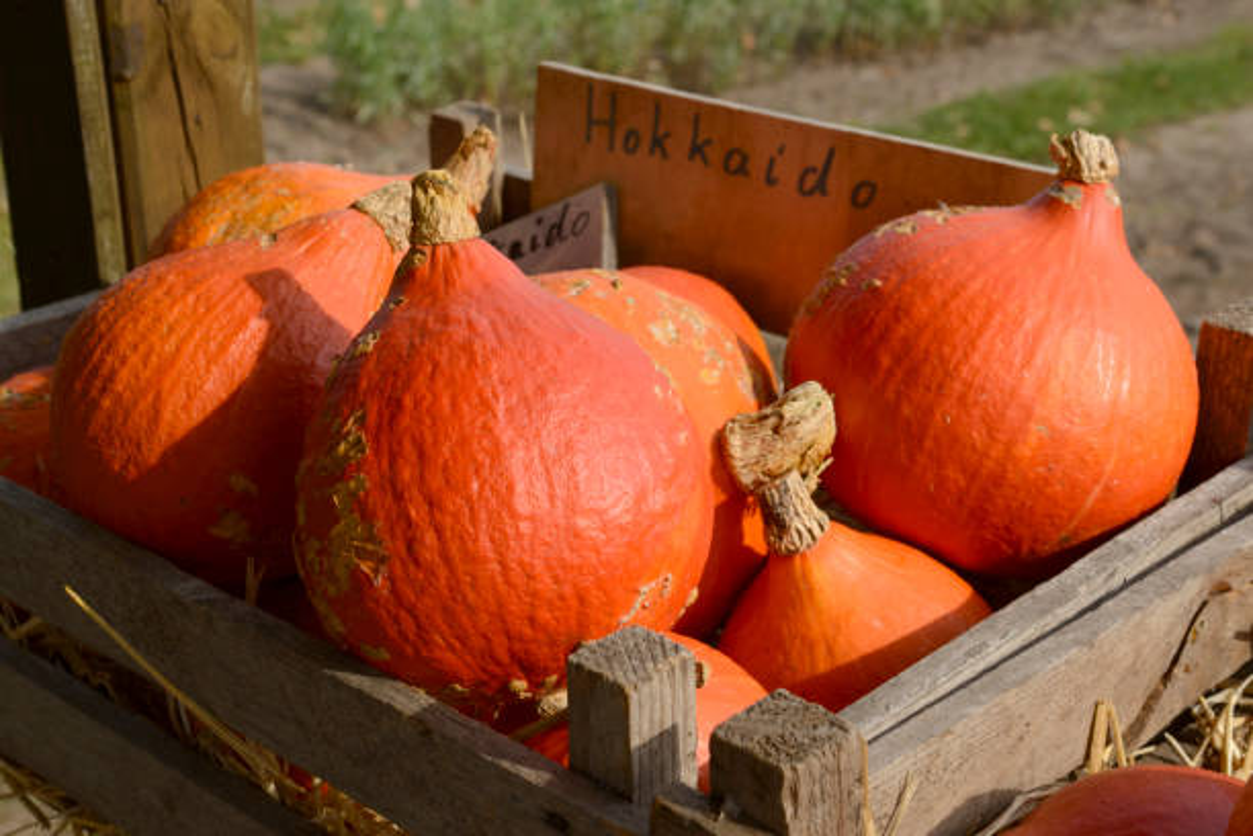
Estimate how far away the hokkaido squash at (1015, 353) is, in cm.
113.6
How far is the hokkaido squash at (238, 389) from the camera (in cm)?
111.2
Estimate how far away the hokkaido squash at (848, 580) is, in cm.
110.0
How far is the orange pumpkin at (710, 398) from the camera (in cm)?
115.0
